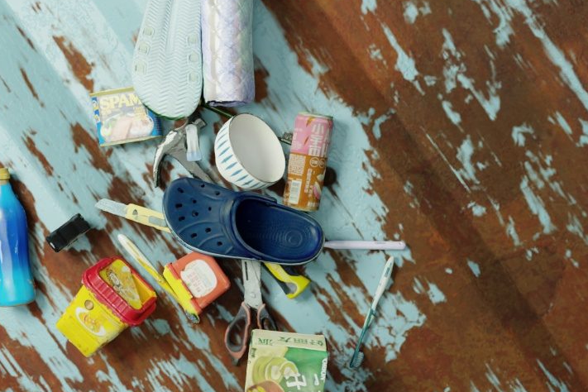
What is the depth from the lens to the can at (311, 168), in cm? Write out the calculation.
Edge pixels: (315, 113), (299, 210)
Physical size parallel to the image plane ≈ 14.9 cm
Size in the image = sqrt((315 - 299)^2 + (210 - 113)^2) = 98 px
Focal length ≈ 760 px
Depth = focal length * physical size / size in the image = 760 * 14.9 / 98 = 115.6 cm
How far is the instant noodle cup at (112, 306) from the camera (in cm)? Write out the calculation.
Edge pixels: (69, 340), (137, 272)
Physical size parallel to the image plane ≈ 15.0 cm
Size in the image = sqrt((137 - 69)^2 + (340 - 272)^2) = 96 px
Depth = focal length * physical size / size in the image = 760 * 15.0 / 96 = 118.8 cm
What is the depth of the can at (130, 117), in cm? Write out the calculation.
Edge pixels: (96, 128), (157, 117)
Physical size parallel to the image plane ≈ 9.6 cm
Size in the image = sqrt((157 - 96)^2 + (128 - 117)^2) = 62 px
Depth = focal length * physical size / size in the image = 760 * 9.6 / 62 = 117.7 cm
